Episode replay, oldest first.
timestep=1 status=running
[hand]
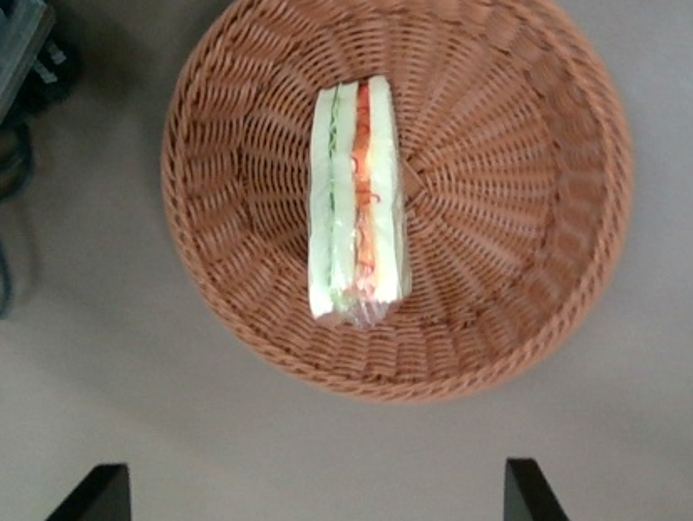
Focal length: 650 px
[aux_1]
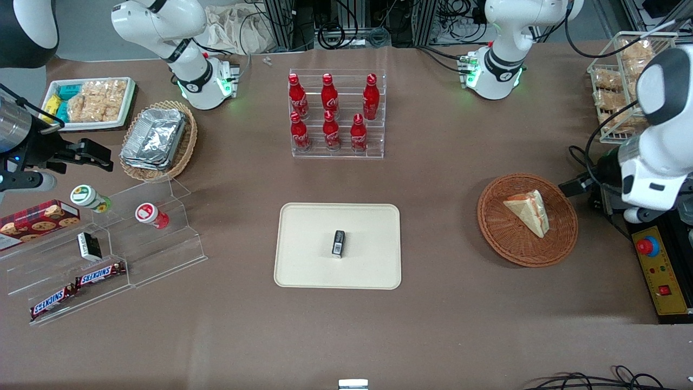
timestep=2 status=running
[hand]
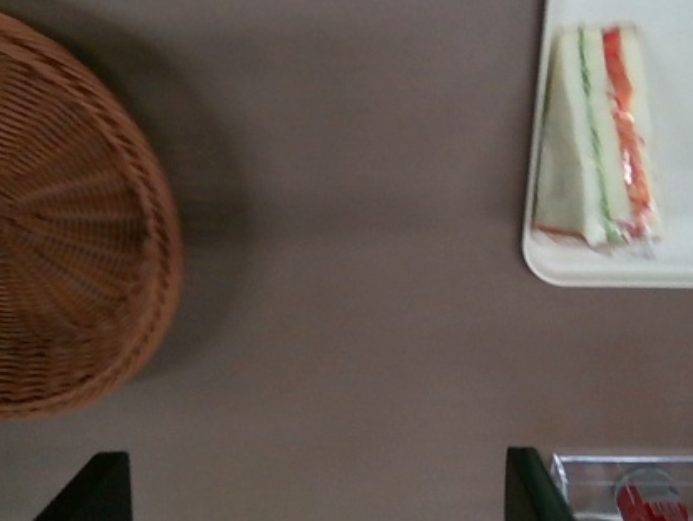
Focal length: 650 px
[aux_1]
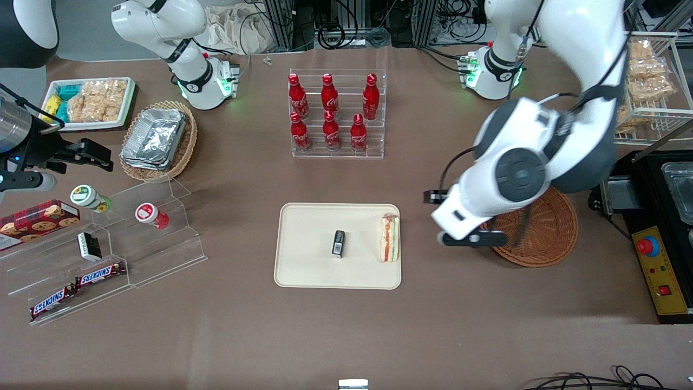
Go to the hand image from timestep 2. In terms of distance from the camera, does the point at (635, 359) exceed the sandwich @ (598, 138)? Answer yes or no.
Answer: yes
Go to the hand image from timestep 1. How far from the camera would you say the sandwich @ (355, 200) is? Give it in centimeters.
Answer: 36.8 centimeters
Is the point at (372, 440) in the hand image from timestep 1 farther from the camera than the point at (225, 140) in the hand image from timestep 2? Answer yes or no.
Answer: yes
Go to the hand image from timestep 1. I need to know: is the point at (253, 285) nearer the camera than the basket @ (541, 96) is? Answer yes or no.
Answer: no
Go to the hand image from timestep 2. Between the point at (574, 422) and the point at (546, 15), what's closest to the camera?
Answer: the point at (546, 15)
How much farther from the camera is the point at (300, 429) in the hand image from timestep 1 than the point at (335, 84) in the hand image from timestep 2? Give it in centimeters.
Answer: 11.4 centimeters
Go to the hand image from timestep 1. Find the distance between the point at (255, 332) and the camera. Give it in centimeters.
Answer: 45.6 centimeters
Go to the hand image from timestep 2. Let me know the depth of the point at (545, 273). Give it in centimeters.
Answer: 46.7 centimeters
